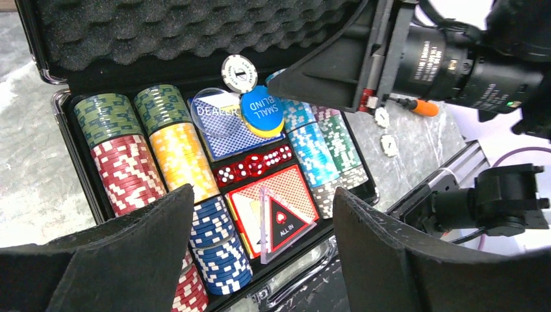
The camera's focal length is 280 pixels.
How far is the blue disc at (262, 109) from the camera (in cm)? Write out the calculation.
Actual size ≈ 4.8 cm
Edge pixels: (246, 93), (278, 125)
Apparent size = √((278 - 246)² + (125 - 93)²) = 45 px
Depth = focal length · actual size / apparent size = 280 · 4.8 / 45 = 29.9 cm
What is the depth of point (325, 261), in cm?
33.2
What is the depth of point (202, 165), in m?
0.237
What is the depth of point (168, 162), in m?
0.228
